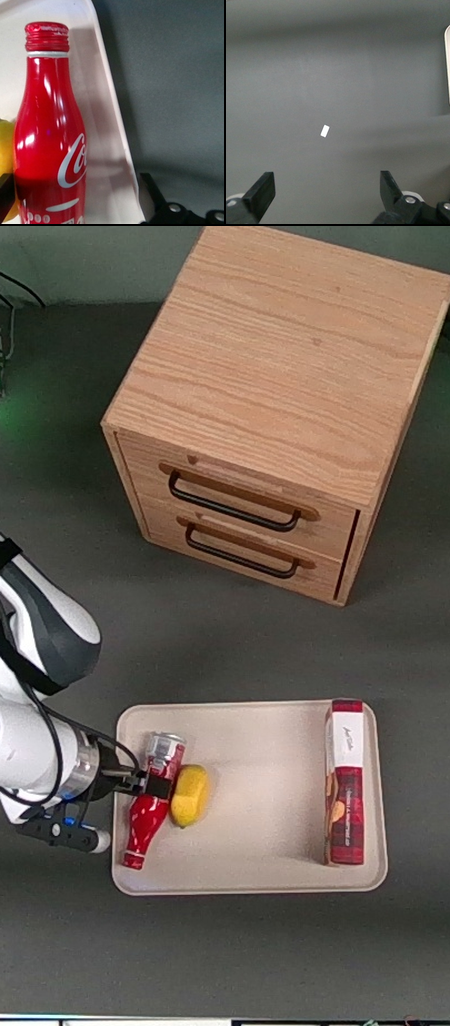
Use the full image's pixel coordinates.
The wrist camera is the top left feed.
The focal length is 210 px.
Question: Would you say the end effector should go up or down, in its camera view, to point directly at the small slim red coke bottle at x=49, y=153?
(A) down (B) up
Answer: (B)

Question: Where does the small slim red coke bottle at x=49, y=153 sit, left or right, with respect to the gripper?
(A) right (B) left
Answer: (B)

